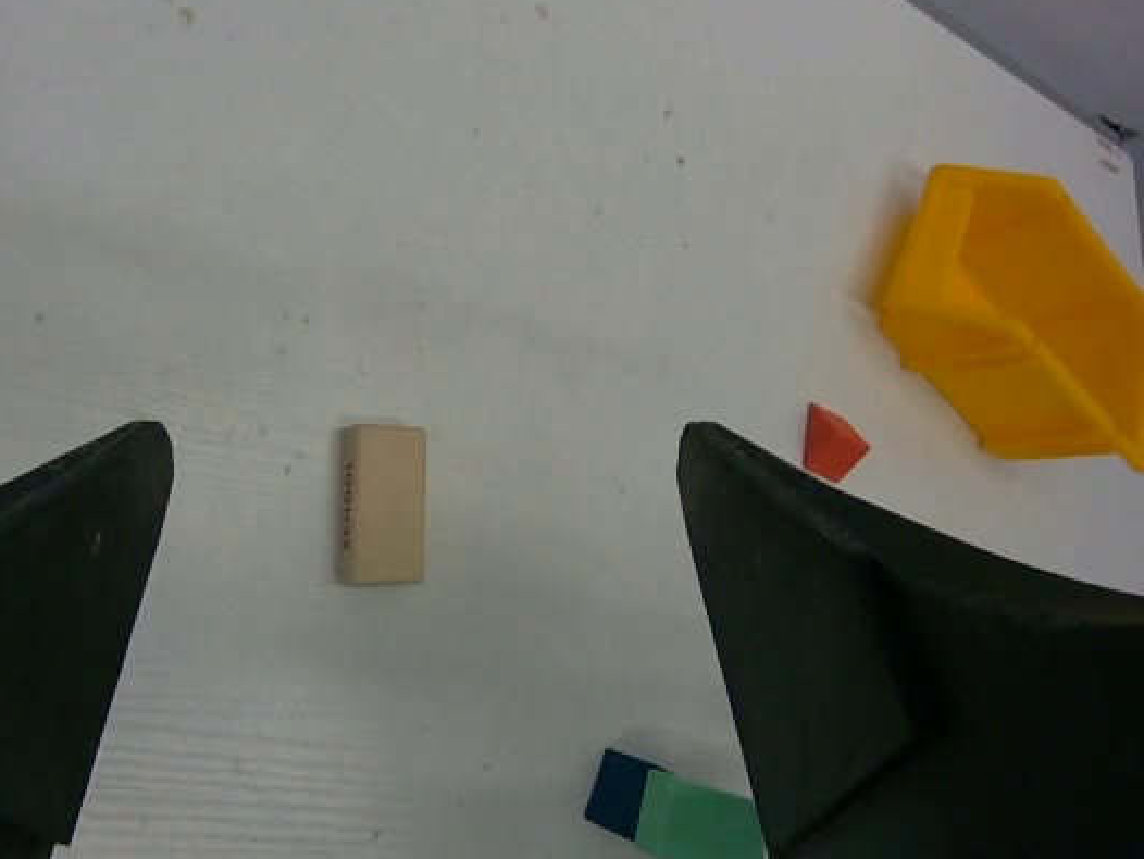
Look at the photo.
Taking its longest dimension, the tan block located at <379, 503> measures about 5.9 cm.
The tan block located at <379, 503> is roughly 3.3 cm across.
The camera is separated from the tan block located at <379, 503> by 32.1 cm.
